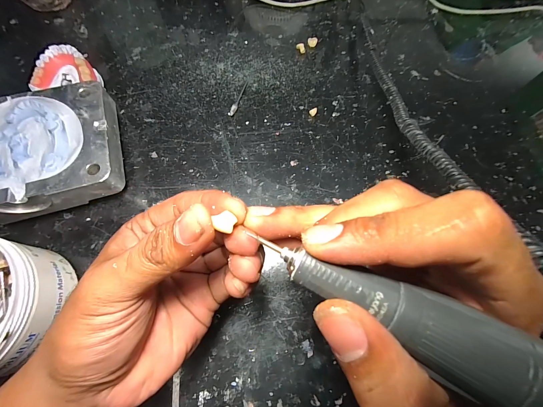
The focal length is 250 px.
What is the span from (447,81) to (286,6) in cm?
22.6

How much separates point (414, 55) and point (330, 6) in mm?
128

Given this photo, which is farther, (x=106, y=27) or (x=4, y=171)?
(x=106, y=27)

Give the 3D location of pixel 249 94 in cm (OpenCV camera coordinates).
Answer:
(-2.5, -12.2, 28.1)

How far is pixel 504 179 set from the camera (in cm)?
25.4

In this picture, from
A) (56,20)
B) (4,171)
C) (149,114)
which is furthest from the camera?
(56,20)

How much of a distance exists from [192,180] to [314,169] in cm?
12.0

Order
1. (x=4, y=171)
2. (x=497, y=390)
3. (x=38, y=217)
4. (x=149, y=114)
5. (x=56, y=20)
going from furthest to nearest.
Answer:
1. (x=56, y=20)
2. (x=149, y=114)
3. (x=38, y=217)
4. (x=4, y=171)
5. (x=497, y=390)

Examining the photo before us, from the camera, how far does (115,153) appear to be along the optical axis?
22.2 cm

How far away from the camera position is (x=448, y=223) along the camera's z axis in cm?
6.9

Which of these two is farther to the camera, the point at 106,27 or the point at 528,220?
the point at 106,27

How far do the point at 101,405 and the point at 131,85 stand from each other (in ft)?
0.942

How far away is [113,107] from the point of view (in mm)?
244

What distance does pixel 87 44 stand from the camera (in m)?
0.295

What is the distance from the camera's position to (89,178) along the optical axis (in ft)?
0.654

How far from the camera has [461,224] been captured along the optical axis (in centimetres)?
6.7

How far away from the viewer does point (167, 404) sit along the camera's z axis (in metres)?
0.182

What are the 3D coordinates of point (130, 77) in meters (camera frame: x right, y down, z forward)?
(-0.159, -0.142, 0.282)

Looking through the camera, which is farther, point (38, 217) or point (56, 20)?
point (56, 20)

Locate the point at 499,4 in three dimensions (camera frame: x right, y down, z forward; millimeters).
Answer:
(313, -272, 343)

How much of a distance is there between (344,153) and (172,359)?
0.742 ft

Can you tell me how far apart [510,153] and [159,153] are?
36.7 centimetres

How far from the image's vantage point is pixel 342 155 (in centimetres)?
25.9
